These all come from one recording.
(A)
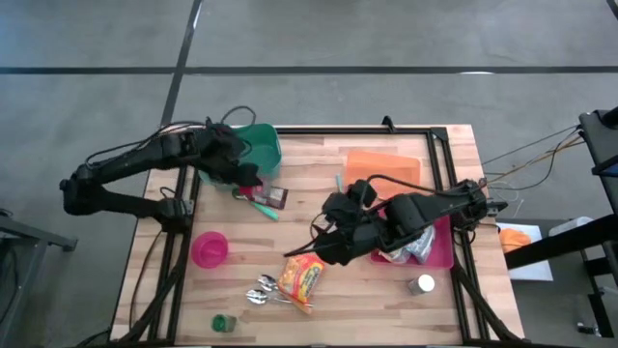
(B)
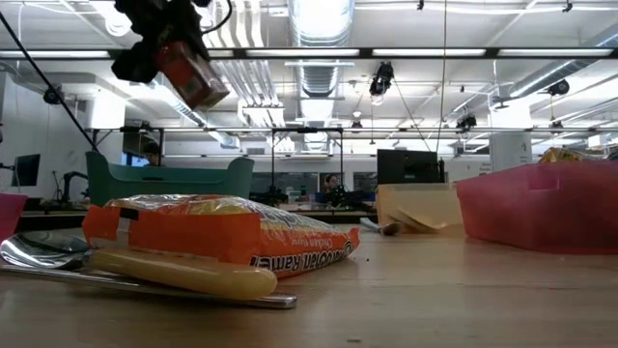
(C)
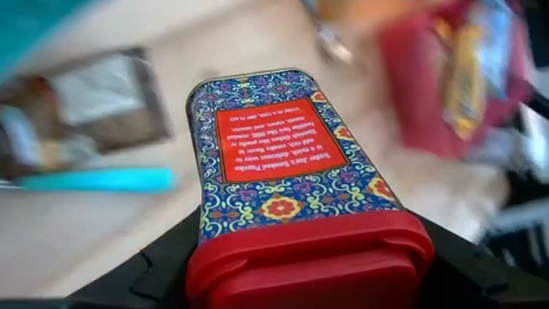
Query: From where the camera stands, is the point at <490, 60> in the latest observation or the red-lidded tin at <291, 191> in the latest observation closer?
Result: the red-lidded tin at <291, 191> in the latest observation
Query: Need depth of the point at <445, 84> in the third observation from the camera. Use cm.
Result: approximately 47.5 cm
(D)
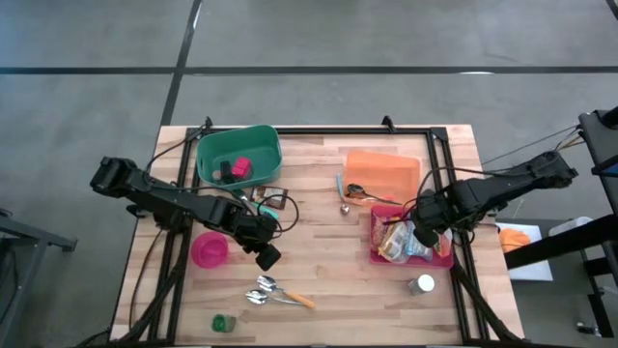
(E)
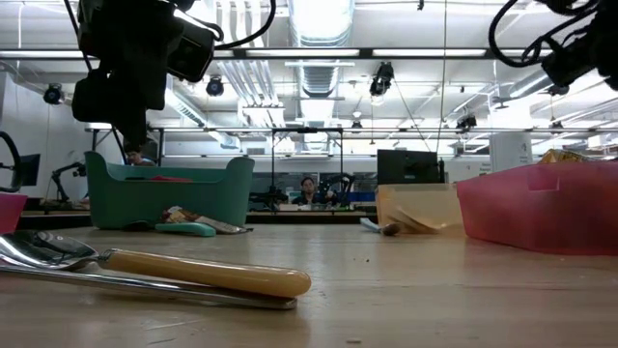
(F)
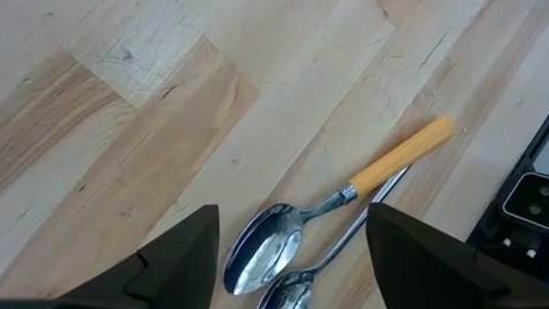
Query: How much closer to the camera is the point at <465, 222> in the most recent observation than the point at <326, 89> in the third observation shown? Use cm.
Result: 10.5 cm
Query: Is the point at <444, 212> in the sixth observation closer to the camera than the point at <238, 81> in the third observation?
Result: no
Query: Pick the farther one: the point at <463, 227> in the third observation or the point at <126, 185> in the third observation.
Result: the point at <463, 227> in the third observation
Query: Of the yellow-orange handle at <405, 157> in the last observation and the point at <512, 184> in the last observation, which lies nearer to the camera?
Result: the yellow-orange handle at <405, 157> in the last observation
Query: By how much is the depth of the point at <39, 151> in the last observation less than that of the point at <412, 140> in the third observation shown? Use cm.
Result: 34.3 cm
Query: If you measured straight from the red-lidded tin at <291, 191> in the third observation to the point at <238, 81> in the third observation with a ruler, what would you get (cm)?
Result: approximately 5.7 cm
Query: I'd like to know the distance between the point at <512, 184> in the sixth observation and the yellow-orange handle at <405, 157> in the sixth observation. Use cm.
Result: approximately 14.1 cm
